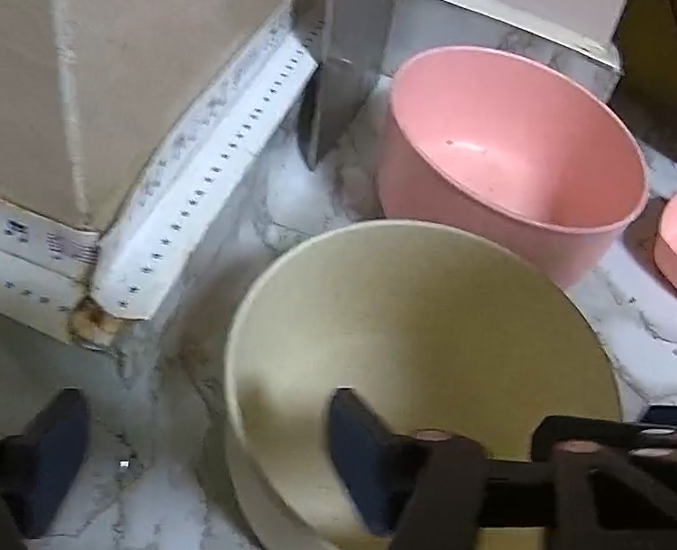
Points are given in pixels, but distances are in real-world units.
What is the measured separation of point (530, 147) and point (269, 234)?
0.135m

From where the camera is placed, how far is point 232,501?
20.2cm

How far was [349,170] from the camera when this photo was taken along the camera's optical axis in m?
0.309

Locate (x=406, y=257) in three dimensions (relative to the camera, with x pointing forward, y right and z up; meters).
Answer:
(0.213, 0.021, 0.005)

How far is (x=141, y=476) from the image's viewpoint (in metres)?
0.200

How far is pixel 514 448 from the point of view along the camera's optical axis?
8.04 inches

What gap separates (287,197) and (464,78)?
9.8 centimetres

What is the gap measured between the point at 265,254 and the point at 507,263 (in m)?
0.102

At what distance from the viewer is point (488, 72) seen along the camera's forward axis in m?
0.296

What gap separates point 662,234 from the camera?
29.3cm

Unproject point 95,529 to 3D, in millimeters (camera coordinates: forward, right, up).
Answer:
(186, -71, -79)

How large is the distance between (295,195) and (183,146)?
96mm

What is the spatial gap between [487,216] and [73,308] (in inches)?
5.41

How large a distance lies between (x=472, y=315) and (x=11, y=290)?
0.465ft

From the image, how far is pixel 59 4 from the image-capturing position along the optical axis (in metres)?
0.112

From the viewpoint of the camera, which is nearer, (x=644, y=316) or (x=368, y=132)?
(x=644, y=316)

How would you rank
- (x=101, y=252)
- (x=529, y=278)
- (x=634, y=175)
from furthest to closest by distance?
(x=634, y=175) > (x=529, y=278) > (x=101, y=252)

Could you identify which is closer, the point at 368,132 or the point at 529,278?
the point at 529,278

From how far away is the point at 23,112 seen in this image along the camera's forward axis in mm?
136

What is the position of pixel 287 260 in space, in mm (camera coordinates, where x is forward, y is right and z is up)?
(187, -14, 4)

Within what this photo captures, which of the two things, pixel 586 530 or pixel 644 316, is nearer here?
pixel 586 530

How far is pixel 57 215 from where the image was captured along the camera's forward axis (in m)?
0.160

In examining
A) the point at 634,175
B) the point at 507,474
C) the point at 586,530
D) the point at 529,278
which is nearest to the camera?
the point at 586,530
